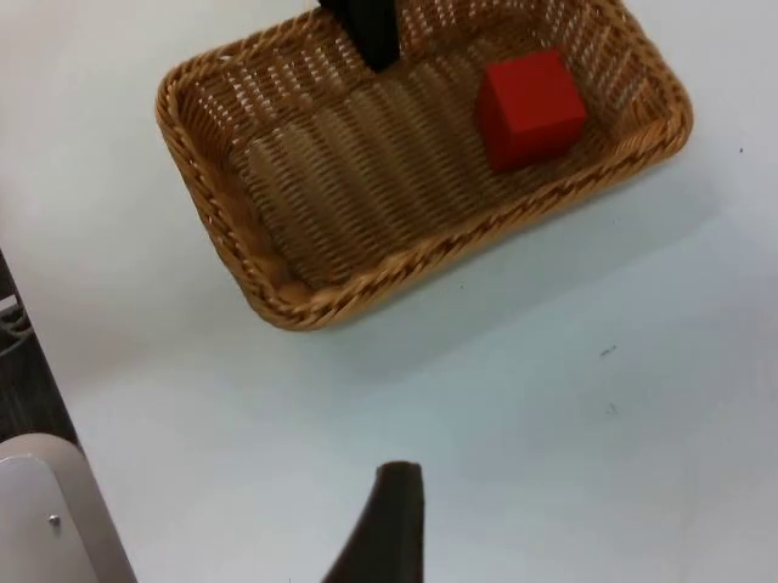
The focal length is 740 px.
Prompt: Estimate the red block at (530, 112)'s real width, not how big it looks in the image.
Response: 0.068 metres

Prompt: Measure how far the brown wicker basket at (342, 181) and the red block at (530, 112) are from each other.
Response: 0.129 metres

Prompt: Depth estimate for the red block at (530, 112), please.
Response: 0.446 metres

